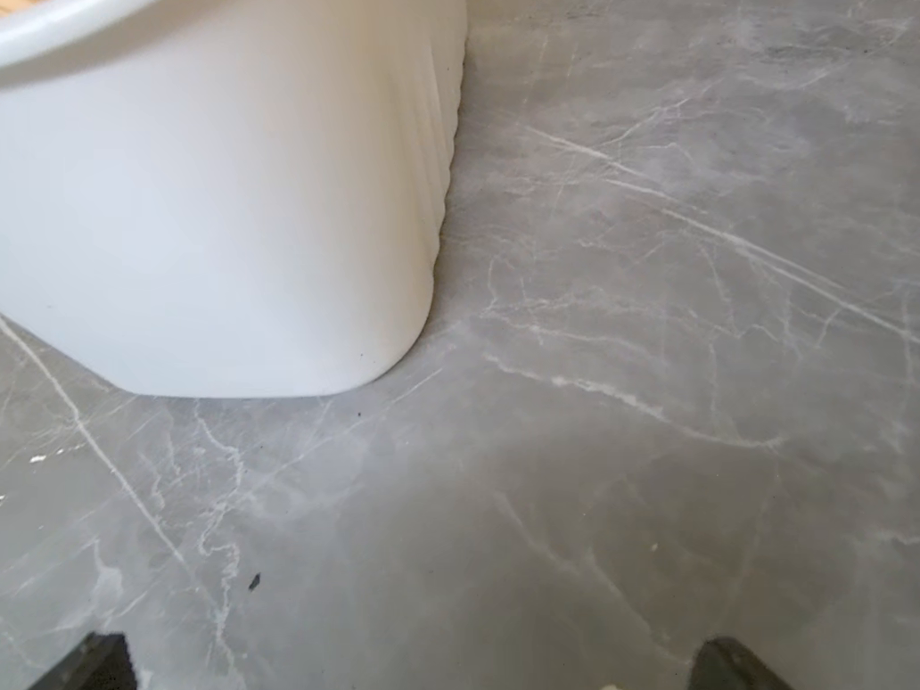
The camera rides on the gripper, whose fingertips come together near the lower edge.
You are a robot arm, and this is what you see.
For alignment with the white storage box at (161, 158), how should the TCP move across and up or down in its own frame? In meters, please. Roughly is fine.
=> 0.05 m to the left / 0.06 m up.
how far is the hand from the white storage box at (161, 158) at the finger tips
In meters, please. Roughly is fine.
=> 0.09 m.
